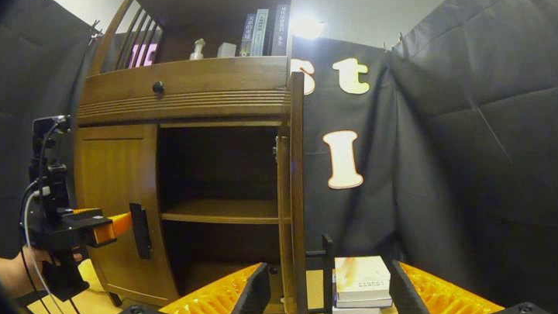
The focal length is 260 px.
Query: what's the real distance the spot at [411, 110] to the spot at [364, 205]
[centimetres] Answer in JSON.
Result: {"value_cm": 56.6}
Query: What is the distance between the camera and the spot at [329, 76] in centimetres? Answer in JSON.
Result: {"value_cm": 128.4}
Query: Which has more distance from the camera: the spot at [284, 10] or the spot at [347, 209]? Answer in JSON.
Result: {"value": "spot at [347, 209]"}
Query: Distance between the spot at [251, 311] and the spot at [284, 10] please
[centimetres] Answer in JSON.
Result: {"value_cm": 80.3}
Query: Of the spot at [364, 205] and the spot at [251, 311], which one is farther from the camera? Answer in JSON.
Result: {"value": "spot at [364, 205]"}
Query: Camera-wise, the spot at [273, 63] or the spot at [411, 110], which is closer? Answer in JSON.
Result: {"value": "spot at [273, 63]"}
